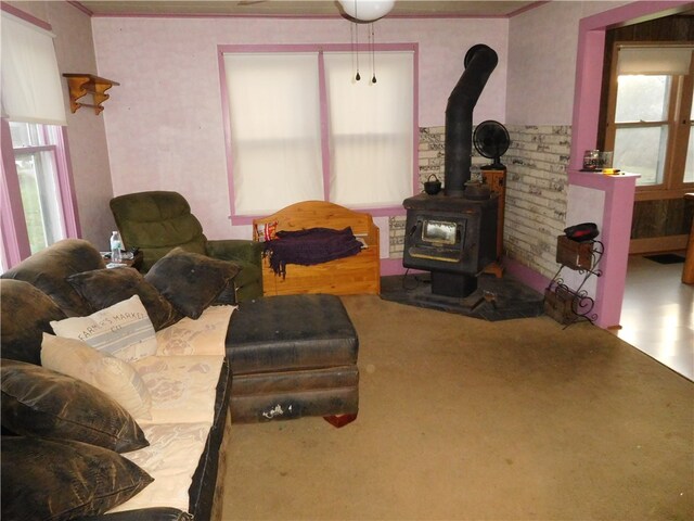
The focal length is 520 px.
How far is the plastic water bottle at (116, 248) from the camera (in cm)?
364.1
